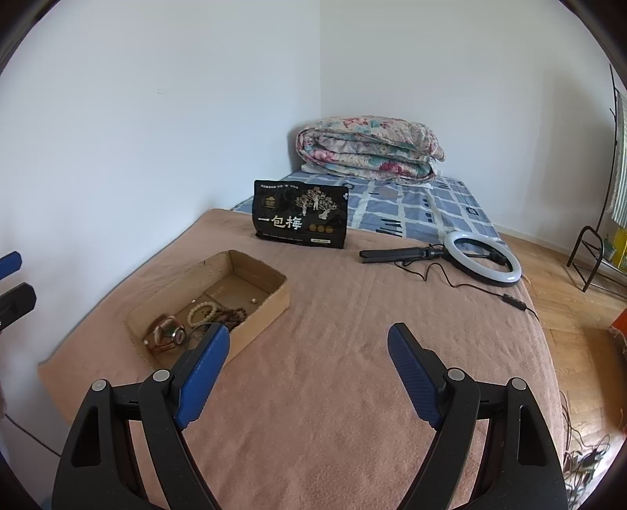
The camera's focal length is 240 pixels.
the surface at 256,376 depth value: 30.7 cm.
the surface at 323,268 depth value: 51.7 cm.
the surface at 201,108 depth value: 57.5 cm.
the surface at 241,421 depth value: 24.9 cm.
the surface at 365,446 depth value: 22.0 cm.
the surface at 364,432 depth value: 23.6 cm.
